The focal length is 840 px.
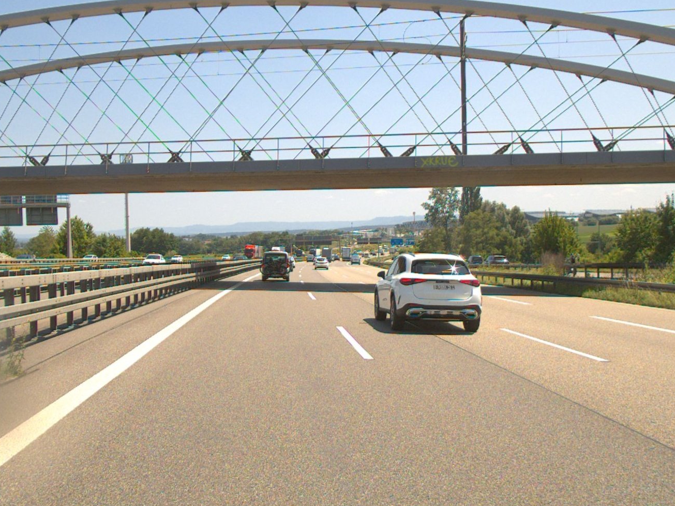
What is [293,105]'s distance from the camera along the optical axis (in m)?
42.2

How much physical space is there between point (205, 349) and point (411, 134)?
2854 cm

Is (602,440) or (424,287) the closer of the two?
(602,440)

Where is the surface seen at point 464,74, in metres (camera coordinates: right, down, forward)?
(6.89, -9.27, 45.94)

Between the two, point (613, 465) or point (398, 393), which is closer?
point (613, 465)

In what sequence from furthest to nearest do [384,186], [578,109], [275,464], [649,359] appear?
[384,186]
[578,109]
[649,359]
[275,464]

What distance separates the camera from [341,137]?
41.2m

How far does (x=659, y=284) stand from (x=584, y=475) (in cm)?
2701

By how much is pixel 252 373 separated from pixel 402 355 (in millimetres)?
3261

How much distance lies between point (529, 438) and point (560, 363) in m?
5.66

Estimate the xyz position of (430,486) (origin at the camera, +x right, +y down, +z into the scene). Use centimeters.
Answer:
(62, 151, 569)

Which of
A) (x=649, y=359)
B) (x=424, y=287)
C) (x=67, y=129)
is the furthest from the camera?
(x=67, y=129)

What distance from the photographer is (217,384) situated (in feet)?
32.4

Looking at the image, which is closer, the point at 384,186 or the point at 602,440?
the point at 602,440

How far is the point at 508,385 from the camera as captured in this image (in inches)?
411

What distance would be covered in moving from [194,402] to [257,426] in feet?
4.03

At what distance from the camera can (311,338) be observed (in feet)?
51.1

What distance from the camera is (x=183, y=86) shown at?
140 ft

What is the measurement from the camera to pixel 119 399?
8.67 meters

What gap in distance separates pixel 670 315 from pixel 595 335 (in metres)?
8.08

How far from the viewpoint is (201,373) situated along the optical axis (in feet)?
35.7

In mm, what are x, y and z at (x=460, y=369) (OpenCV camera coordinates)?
(1704, 1549, 11766)

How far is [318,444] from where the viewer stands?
22.4 ft
